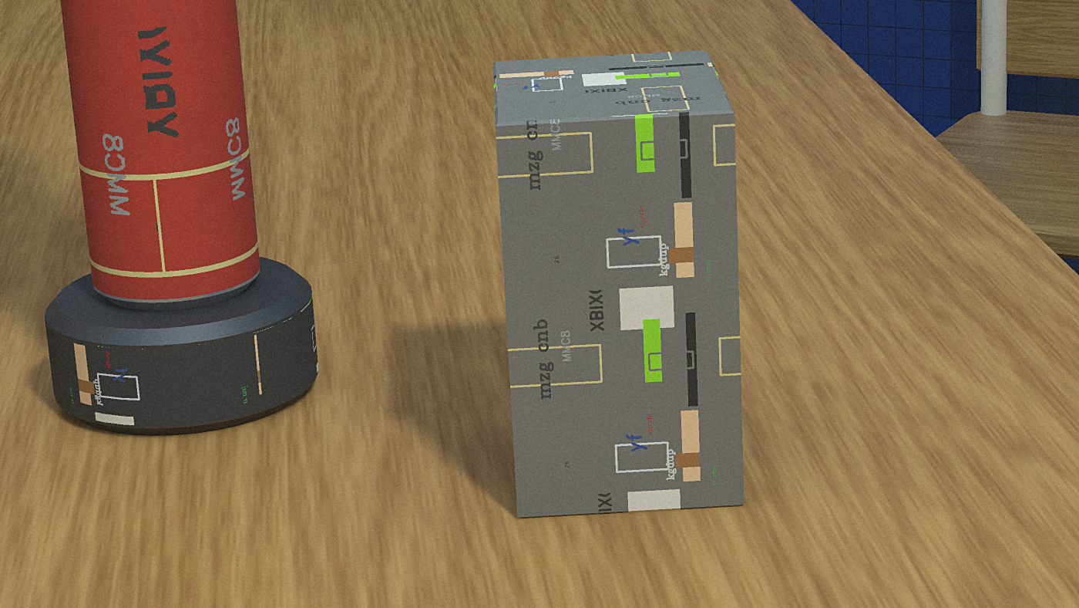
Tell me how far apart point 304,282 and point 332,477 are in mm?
92

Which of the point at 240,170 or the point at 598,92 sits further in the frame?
the point at 240,170

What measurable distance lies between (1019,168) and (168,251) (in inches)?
72.23

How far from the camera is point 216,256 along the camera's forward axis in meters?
0.747

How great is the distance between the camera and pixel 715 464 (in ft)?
2.190

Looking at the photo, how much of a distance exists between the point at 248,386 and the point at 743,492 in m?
0.167

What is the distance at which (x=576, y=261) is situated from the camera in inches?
25.50

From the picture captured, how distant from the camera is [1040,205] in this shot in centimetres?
234.1

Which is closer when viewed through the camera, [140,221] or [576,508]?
[576,508]

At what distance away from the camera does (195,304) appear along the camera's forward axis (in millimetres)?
750

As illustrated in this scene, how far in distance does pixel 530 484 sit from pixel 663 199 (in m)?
0.089

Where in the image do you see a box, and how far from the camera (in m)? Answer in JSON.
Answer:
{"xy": [620, 282], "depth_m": 0.650}

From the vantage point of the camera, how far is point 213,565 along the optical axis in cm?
65.2

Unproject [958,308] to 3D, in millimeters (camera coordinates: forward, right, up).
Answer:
(823, 143, -1)

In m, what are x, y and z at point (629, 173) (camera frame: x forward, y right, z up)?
(0.640, 0.024, 0.034)

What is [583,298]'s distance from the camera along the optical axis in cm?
65.1

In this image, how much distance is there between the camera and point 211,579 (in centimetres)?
64.4
